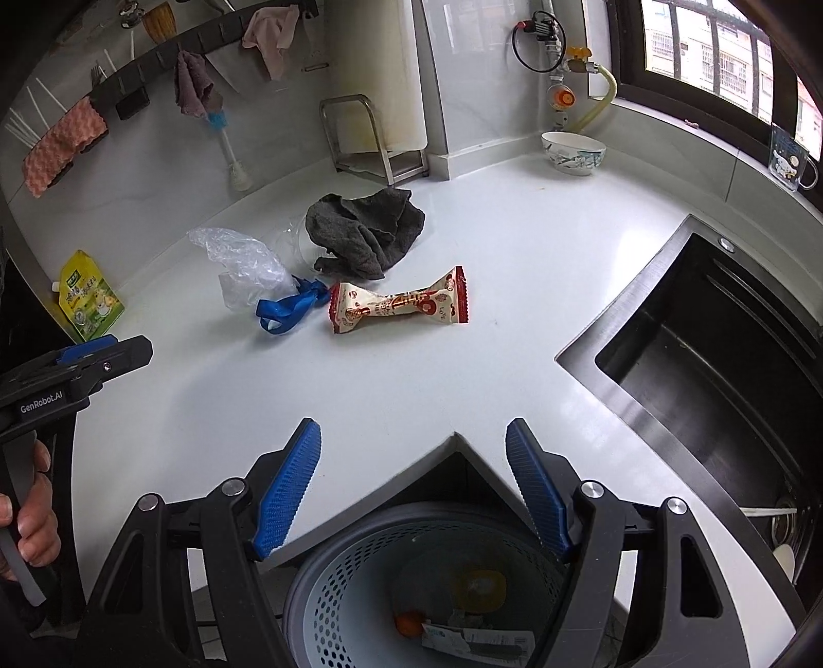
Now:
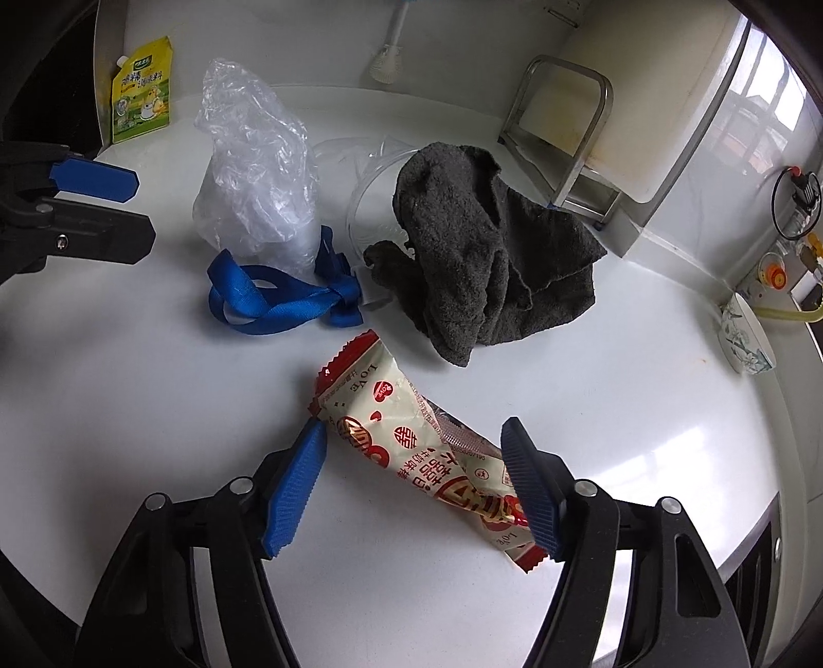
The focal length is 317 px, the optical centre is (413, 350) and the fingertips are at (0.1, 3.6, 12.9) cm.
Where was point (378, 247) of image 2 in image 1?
[318, 261]
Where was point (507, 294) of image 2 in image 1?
[379, 240]
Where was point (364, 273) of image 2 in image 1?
[320, 275]
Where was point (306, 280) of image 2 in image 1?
[298, 294]
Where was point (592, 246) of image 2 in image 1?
[400, 194]
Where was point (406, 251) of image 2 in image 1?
[329, 255]
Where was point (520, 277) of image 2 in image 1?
[380, 230]
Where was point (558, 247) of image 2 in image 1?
[388, 205]
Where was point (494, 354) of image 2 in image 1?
[396, 267]
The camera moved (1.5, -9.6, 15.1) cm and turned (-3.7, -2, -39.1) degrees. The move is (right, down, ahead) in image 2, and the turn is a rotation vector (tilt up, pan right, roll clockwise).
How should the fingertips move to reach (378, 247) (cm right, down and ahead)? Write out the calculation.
Same point in image 1: (318, 261)
Lens distortion: too large to triangulate
Depth by eye ≈ 14.5 cm
Right of the camera ≈ -1.6 cm
Down from the camera ≈ -4.9 cm
From the fingertips = (right, down, depth) - fingertips = (-1.6, -4.9, 14.5) - (0.1, 3.6, 12.9) = (-1.7, -8.5, 1.6) cm
Would the fingertips close on that exact spot? no
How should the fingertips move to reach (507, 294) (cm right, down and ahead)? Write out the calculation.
Same point in image 1: (379, 240)
Lens distortion: too large to triangulate
Depth by eye ≈ 16.1 cm
Right of the camera ≈ 5.0 cm
Down from the camera ≈ -3.0 cm
From the fingertips = (right, down, depth) - fingertips = (5.0, -3.0, 16.1) - (0.1, 3.6, 12.9) = (4.9, -6.6, 3.2) cm
Would the fingertips close on that exact spot? no
